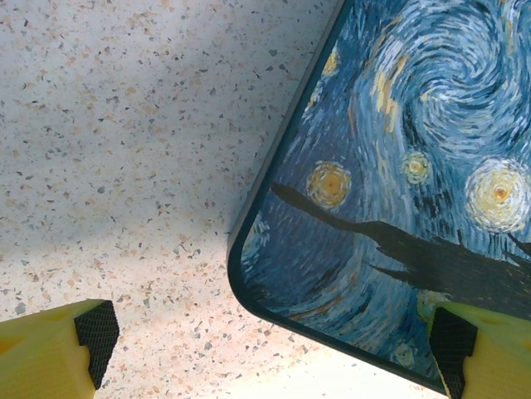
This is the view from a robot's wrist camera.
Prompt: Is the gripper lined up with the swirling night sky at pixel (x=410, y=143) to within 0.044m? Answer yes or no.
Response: no

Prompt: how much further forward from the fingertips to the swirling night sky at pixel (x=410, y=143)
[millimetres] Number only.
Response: 24

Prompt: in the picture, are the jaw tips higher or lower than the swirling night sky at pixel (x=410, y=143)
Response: lower

